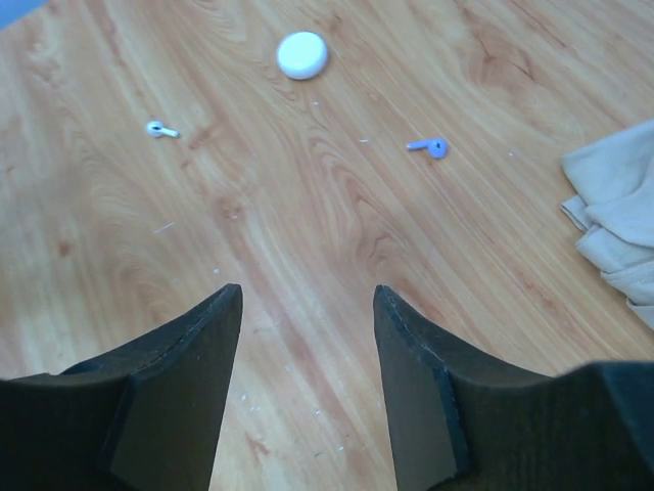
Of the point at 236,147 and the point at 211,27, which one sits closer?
the point at 236,147

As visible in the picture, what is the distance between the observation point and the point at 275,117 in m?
0.386

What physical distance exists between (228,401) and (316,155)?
0.221 meters

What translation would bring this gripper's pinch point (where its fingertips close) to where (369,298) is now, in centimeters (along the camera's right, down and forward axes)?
(4.2, 2.4, 16.6)

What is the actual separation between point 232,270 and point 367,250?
0.117 metres

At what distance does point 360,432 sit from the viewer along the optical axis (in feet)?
0.937

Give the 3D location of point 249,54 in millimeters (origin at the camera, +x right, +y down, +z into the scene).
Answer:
(-78, -198, 417)

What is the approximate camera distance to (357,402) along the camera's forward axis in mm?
292

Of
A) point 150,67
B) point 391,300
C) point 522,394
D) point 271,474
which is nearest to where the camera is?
point 522,394

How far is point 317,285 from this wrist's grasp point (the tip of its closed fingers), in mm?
177

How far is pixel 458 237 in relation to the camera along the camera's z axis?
31.8 centimetres

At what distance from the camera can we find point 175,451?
0.274 ft

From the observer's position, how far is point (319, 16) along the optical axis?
0.418m

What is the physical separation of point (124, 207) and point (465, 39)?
36.6cm

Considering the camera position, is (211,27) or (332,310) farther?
(211,27)

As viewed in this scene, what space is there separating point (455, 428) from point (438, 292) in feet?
0.837

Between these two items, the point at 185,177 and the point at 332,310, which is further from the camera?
the point at 185,177

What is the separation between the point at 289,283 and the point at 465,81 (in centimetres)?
24.3

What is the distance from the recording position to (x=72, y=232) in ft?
1.264

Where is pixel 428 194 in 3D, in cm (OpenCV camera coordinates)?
(8.8, -4.0, 33.4)

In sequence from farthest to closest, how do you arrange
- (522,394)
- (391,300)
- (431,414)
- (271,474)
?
1. (271,474)
2. (391,300)
3. (431,414)
4. (522,394)

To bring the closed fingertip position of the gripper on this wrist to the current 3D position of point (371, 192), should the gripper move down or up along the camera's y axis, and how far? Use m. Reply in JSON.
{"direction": "up", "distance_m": 0.063}

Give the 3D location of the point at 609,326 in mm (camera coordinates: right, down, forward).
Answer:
(203, 59, 279)

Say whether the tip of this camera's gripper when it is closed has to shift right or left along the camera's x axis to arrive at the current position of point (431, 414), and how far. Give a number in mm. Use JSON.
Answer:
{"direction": "right", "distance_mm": 26}

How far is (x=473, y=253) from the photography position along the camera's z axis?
312 mm

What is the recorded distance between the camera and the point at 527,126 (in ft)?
1.108

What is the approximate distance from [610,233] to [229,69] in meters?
0.374
